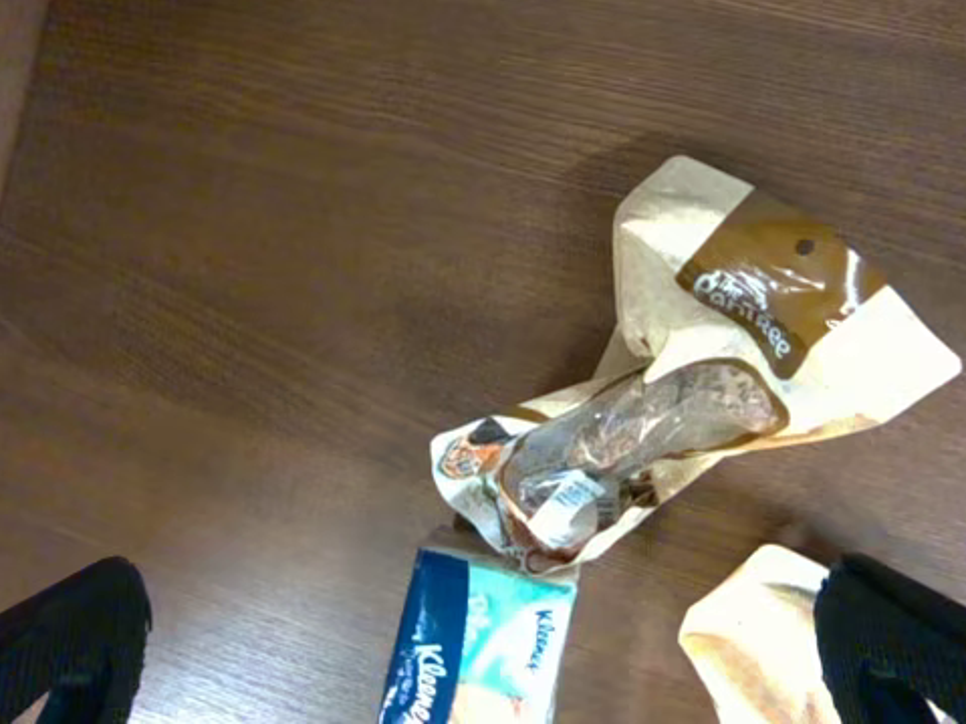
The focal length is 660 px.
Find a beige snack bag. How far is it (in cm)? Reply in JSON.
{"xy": [785, 349], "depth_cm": 29.0}
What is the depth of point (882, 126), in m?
0.316
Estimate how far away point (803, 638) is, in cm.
8.5
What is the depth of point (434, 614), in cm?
29.0
